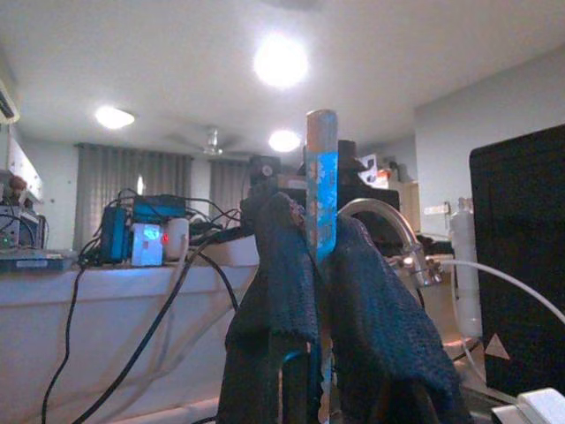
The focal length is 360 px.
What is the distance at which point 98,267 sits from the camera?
467 millimetres

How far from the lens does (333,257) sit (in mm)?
80

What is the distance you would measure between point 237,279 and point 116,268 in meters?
0.17

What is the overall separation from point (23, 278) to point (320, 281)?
0.45 metres

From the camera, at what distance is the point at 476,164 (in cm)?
60.5

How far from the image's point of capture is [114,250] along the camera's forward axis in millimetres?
508

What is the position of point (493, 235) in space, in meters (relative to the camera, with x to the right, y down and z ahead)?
(0.343, 0.030, 0.582)

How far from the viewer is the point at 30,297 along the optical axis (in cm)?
41.0

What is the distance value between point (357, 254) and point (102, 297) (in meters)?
0.46

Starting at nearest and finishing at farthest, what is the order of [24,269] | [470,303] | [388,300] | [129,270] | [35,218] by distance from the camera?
[388,300] < [24,269] < [129,270] < [470,303] < [35,218]

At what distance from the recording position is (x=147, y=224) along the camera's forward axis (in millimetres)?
507

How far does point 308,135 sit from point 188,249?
46.8cm

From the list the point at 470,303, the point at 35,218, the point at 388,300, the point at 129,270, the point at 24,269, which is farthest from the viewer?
the point at 35,218

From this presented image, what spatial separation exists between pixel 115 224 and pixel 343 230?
19.52 inches

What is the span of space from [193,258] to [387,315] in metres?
0.46

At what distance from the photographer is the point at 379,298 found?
6.6 cm

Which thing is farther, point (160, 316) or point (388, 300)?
point (160, 316)

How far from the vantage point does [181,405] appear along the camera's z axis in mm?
502

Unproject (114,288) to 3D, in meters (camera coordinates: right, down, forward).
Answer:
(-0.217, 0.092, 0.458)

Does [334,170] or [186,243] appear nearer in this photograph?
[334,170]

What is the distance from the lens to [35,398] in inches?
16.17

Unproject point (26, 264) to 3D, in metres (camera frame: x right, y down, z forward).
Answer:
(-0.274, 0.051, 0.381)

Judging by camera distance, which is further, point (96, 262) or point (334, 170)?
point (96, 262)
